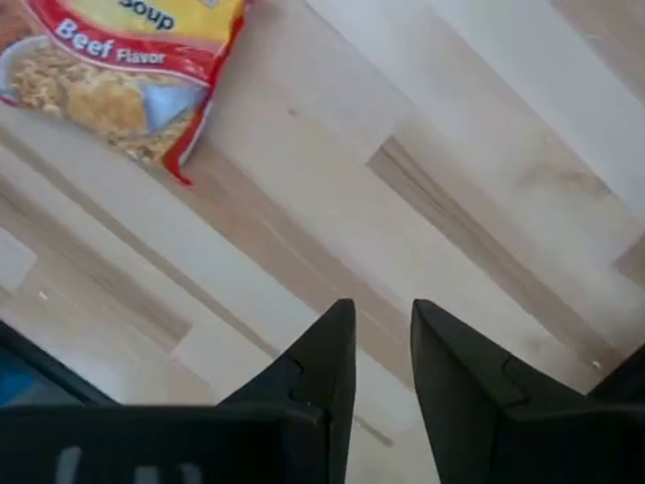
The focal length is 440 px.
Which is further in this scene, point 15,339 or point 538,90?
point 15,339

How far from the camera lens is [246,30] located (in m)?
0.240

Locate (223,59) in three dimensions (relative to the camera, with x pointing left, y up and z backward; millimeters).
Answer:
(50, 92, -222)

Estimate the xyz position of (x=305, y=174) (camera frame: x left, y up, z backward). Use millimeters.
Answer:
(9, 40, -257)

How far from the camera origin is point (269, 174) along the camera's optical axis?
0.846 ft

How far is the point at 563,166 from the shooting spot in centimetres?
24.7

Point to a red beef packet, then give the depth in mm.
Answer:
(97, 54), 218 mm

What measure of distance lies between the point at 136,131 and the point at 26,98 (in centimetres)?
5.7

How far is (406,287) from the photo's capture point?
0.886ft

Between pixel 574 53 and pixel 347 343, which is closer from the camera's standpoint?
pixel 347 343

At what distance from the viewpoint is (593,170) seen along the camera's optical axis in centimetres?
24.7

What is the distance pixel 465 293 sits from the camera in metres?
0.269

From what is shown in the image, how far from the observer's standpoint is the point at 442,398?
0.087 meters

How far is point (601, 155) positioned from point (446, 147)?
0.298 feet

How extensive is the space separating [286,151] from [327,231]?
0.053 metres

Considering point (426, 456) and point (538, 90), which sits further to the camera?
point (426, 456)

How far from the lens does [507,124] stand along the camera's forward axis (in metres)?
0.244

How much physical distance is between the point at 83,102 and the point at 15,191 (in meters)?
0.087
